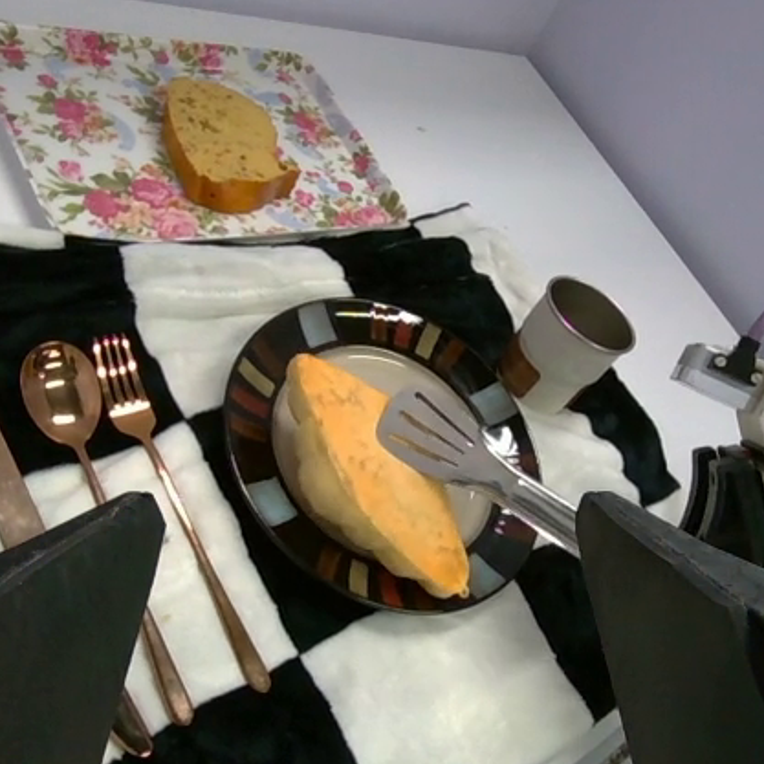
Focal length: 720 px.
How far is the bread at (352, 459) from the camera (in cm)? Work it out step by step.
True span: about 15.5 cm
Edges: (291, 361), (437, 596)
Span in the image = sqrt((437 - 291)^2 + (596 - 361)^2) = 277 px
Depth = focal length * true span / span in the image = 720 * 15.5 / 277 = 40.3 cm
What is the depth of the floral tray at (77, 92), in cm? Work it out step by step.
True span: about 29.3 cm
Edges: (5, 124), (377, 163)
Span in the image = sqrt((377 - 5)^2 + (163 - 124)^2) = 374 px
Depth = focal length * true span / span in the image = 720 * 29.3 / 374 = 56.4 cm
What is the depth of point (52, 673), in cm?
10.1
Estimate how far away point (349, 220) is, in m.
0.59
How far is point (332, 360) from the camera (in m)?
0.48
